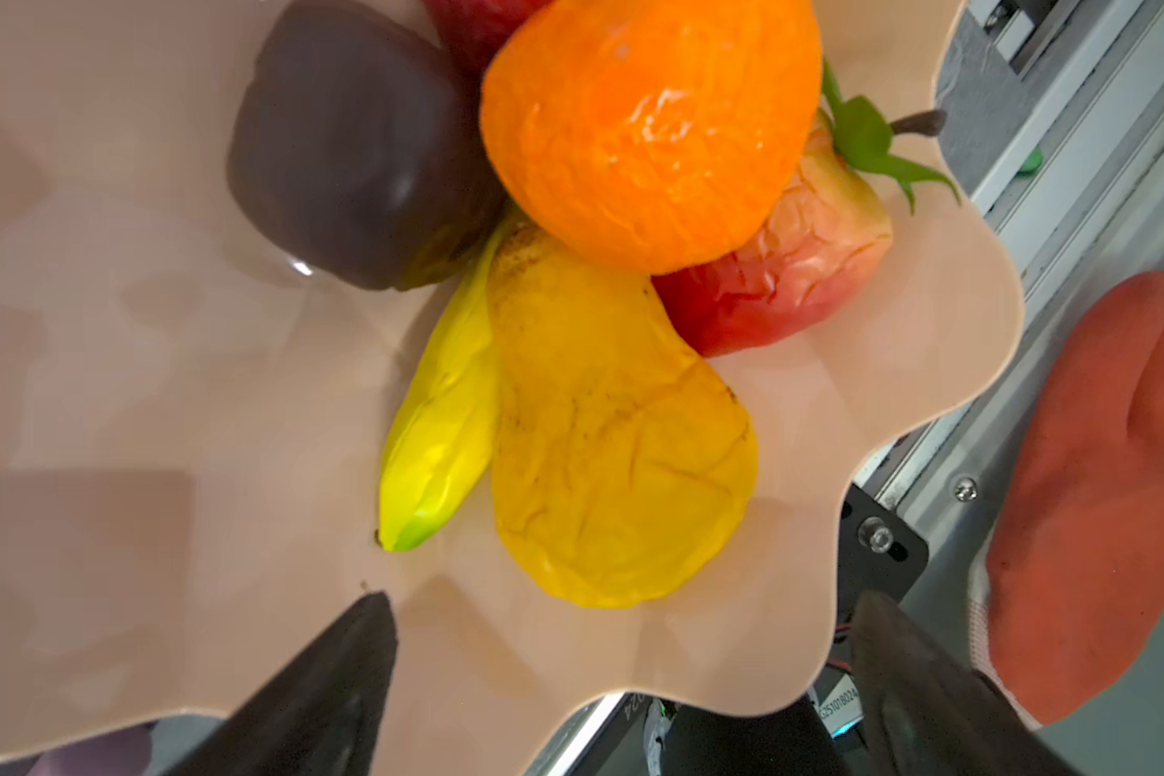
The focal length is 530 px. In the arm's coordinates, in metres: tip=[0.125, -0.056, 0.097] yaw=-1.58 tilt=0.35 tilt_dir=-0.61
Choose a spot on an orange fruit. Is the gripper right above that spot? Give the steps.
Orange fruit: pixel (651, 88)
Going straight down, the gripper lands at: (609, 589)
Offset right in the image ≈ 0.002 m
Offset up in the image ≈ 0.085 m
Image right, in the arm's axes = (cos(yaw), sin(yaw)) = (cos(-1.58), sin(-1.58)) = (-0.009, -1.000)
Image up, in the arm's axes = (-sin(yaw), cos(yaw)) = (1.000, -0.009)
Move = offset right · image right + offset up · image up = 0.002 · (-0.009, -1.000) + 0.085 · (1.000, -0.009) = (0.085, -0.003) m
Goal = tip + move = (0.125, -0.056) + (0.085, -0.003) = (0.210, -0.059) m
Length of the move = √(0.085² + (-0.003)²) = 0.085 m
Lined up (within 0.02 m)? 0.085 ≥ 0.02, so no
